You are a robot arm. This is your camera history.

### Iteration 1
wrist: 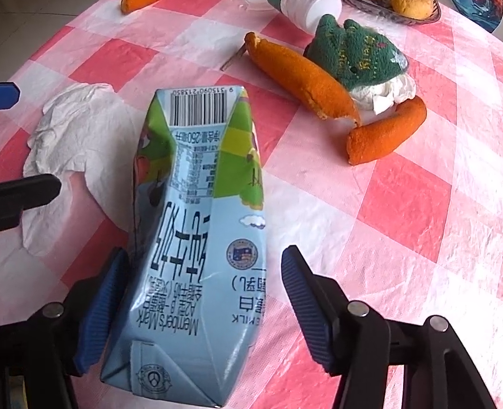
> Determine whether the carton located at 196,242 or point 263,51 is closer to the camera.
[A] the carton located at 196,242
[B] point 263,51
[A]

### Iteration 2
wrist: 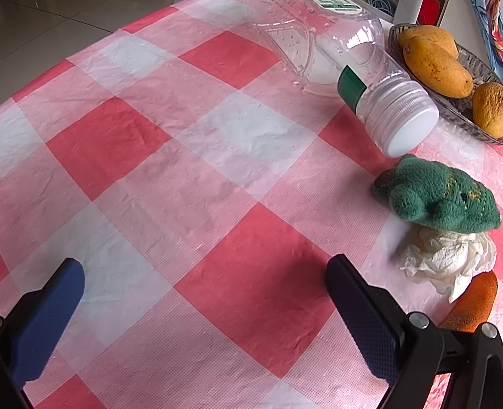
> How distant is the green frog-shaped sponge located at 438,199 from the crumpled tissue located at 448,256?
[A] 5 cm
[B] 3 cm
[B]
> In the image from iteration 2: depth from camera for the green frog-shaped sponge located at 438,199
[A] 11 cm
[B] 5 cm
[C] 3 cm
[A]
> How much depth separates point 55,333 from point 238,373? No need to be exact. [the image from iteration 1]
2 cm
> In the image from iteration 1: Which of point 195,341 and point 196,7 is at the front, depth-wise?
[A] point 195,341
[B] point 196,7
[A]
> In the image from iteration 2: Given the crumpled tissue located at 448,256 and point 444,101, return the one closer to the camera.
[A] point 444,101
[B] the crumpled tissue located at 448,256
[B]
